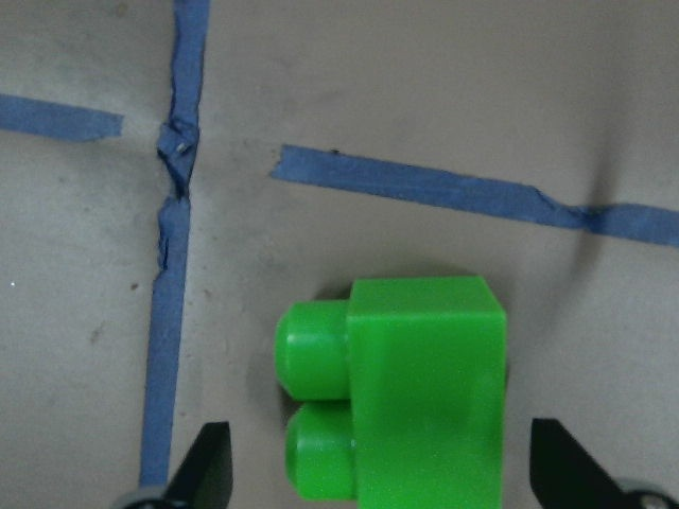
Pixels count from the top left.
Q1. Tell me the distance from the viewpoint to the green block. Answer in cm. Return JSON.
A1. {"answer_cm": 11.9}

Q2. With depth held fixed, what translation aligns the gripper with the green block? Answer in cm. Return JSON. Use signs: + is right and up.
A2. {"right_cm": 0.2, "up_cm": 3.5}

